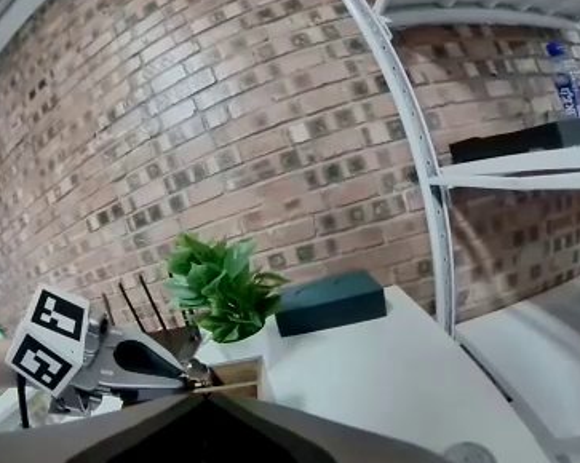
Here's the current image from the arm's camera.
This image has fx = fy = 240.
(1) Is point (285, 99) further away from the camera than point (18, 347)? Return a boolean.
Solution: true
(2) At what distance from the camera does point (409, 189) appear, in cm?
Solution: 63.1 cm
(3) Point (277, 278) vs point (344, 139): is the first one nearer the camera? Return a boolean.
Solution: true
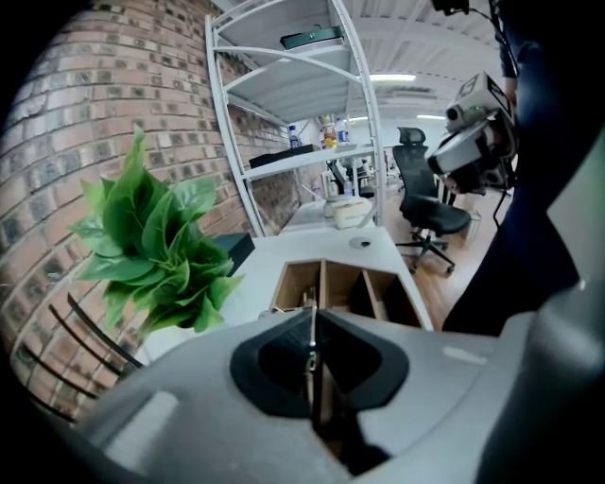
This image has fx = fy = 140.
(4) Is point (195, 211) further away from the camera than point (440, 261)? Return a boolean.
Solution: false
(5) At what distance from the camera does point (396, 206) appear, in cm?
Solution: 232.7 cm
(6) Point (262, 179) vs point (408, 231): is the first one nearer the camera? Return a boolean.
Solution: true
